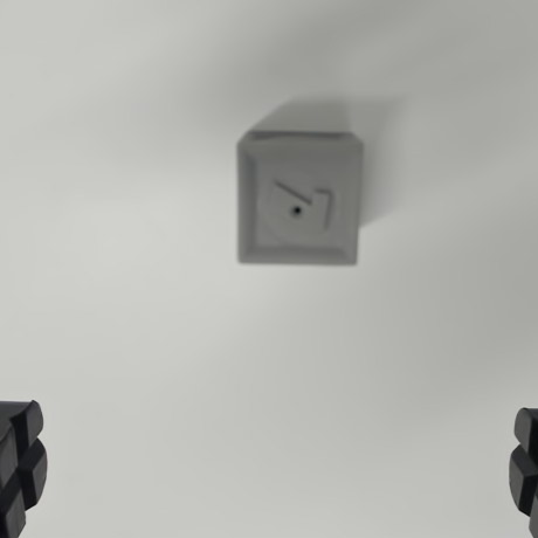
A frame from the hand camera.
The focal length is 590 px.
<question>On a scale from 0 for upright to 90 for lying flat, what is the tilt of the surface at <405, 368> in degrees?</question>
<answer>90°.</answer>
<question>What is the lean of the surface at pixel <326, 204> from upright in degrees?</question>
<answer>84°.</answer>
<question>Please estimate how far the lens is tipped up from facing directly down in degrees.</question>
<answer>18°.</answer>
